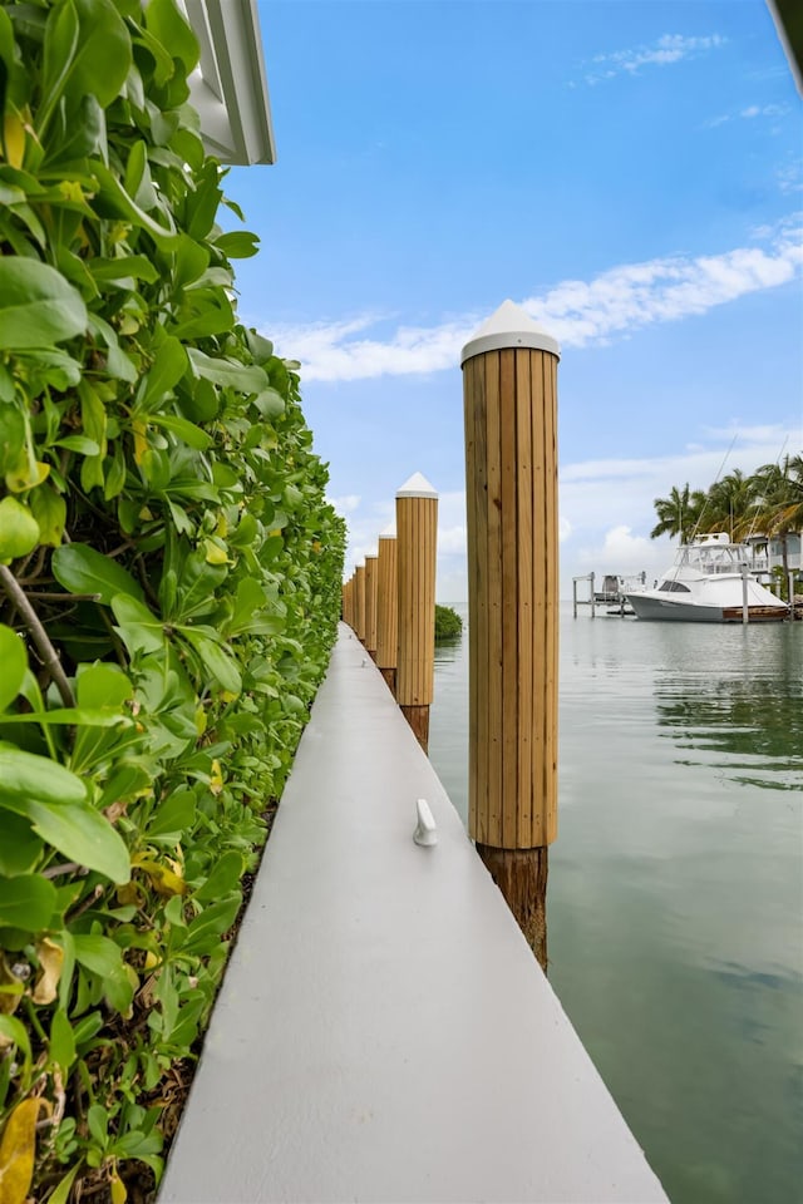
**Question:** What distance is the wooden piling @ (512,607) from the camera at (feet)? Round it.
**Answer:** 11

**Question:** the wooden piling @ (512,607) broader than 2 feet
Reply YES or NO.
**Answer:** NO

